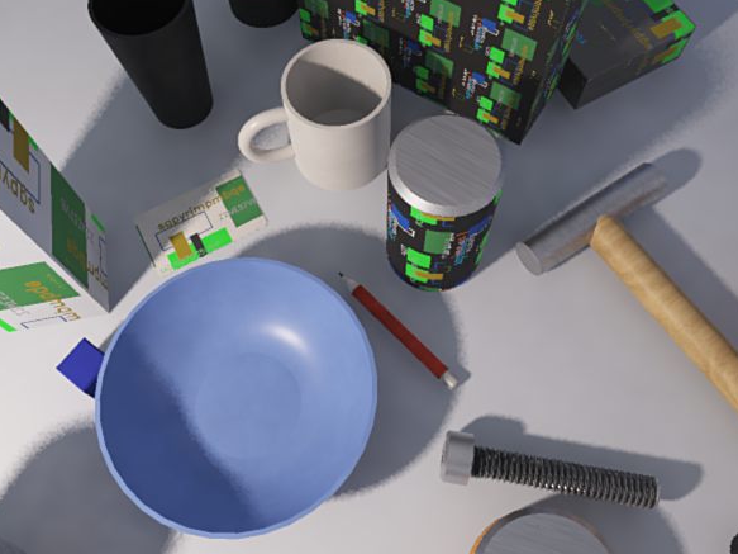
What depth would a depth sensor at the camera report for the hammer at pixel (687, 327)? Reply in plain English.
The hammer at pixel (687, 327) has a depth from the camera of 464 mm.
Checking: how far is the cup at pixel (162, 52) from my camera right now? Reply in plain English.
The z-distance from the camera to the cup at pixel (162, 52) is 463 mm.
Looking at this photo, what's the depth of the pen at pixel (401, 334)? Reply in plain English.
From the viewpoint of this photo, the pen at pixel (401, 334) is 480 mm away.
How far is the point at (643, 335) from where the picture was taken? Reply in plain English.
Seen from the camera, the point at (643, 335) lies at a depth of 487 mm.
